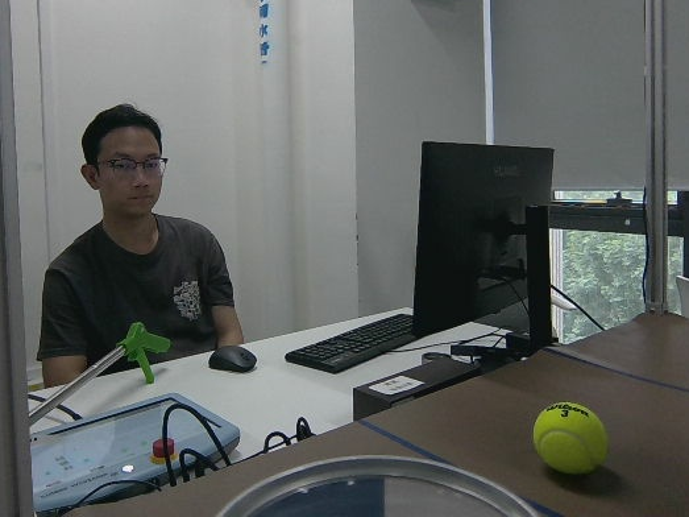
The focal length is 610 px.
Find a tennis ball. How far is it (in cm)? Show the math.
Location: (568, 434)
Endpoints: (534, 437), (606, 437)
Size in pixels = 606 − 534 = 72 px
Physical size ≈ 6.7 cm
Depth = focal length × physical size ÷ size in pixels = 610 × 6.7 ÷ 72 = 56.8 cm
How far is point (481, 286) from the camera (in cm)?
112.9
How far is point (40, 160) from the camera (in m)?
2.27
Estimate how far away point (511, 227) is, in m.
1.21
